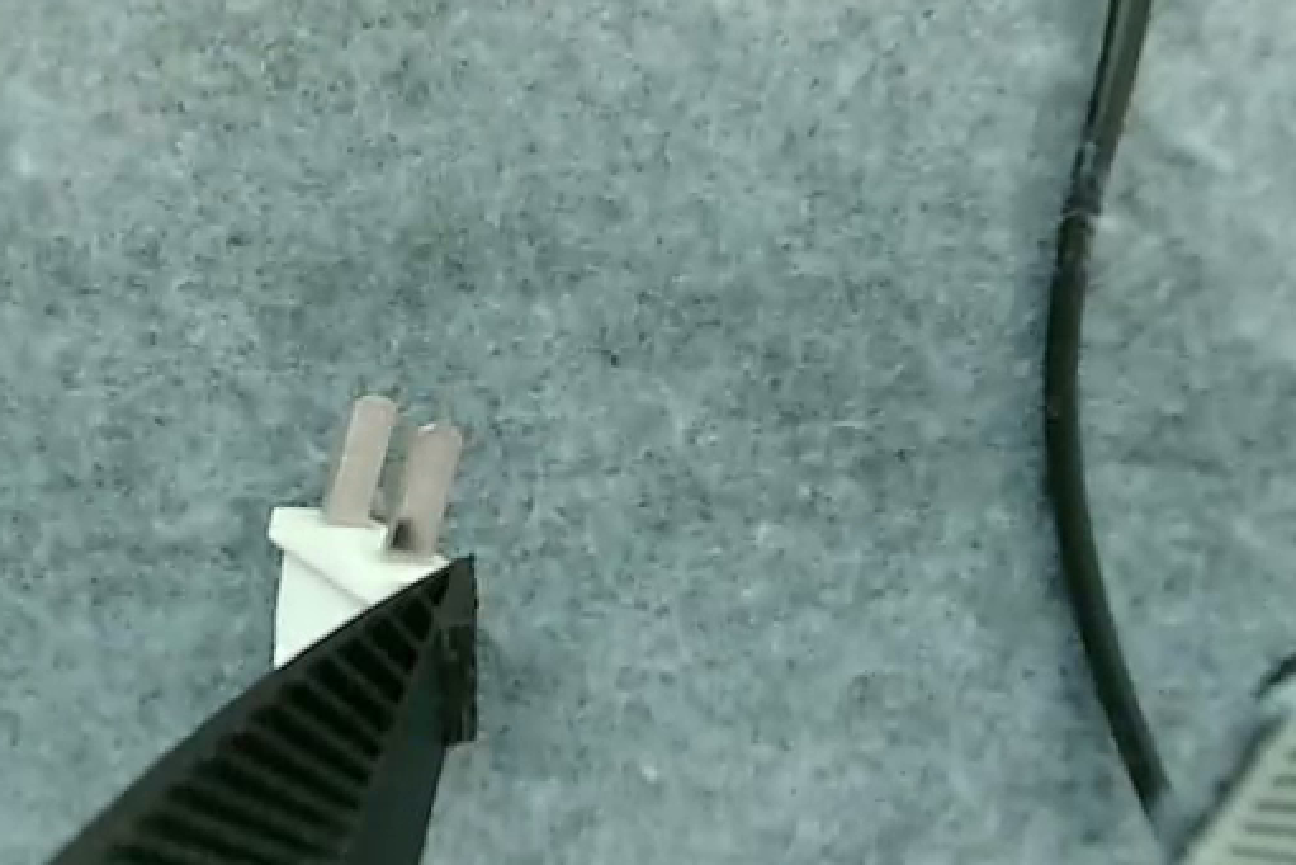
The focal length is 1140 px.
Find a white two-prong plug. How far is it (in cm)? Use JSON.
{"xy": [346, 559], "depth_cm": 12.4}
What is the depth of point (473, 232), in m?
0.136
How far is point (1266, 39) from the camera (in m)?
0.130
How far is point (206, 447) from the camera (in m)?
0.137
